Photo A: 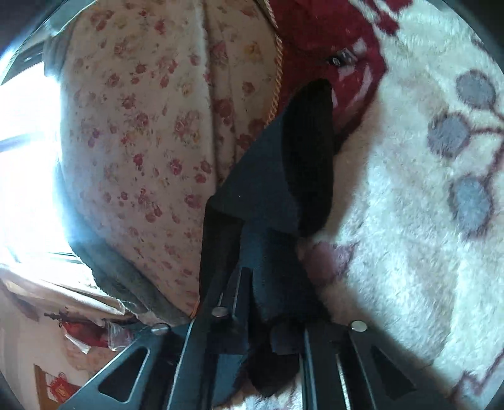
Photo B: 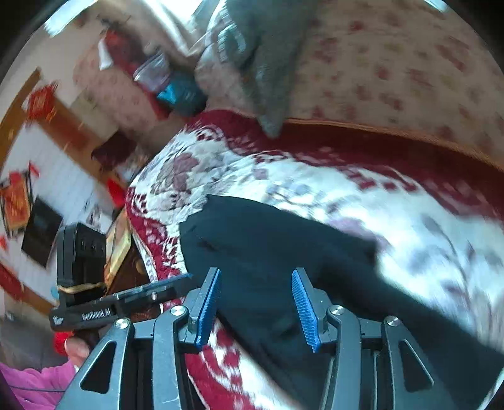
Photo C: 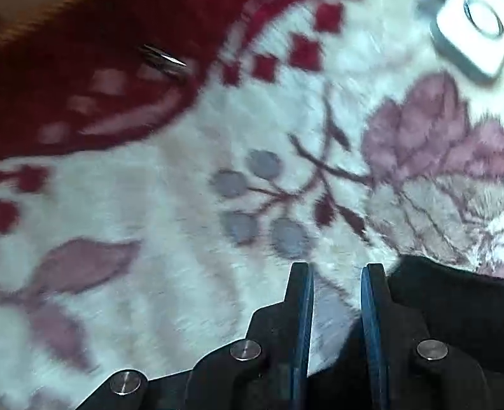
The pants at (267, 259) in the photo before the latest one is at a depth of 8.5 inches.
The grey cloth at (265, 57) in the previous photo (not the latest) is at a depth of 12.4 inches.
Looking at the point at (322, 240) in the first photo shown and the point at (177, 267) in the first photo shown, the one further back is the point at (177, 267) in the first photo shown.
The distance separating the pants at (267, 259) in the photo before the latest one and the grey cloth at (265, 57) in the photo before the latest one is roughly 16.6 inches.
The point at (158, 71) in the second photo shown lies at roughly 25.2 inches from the camera.
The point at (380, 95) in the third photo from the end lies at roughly 3.1 inches from the camera.
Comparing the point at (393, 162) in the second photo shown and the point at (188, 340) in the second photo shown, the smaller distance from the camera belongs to the point at (188, 340) in the second photo shown.
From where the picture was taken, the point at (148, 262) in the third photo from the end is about 17.9 inches away.
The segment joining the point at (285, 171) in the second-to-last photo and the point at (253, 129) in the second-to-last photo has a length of 9.5 inches.
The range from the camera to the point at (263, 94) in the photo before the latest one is 14.8 inches.
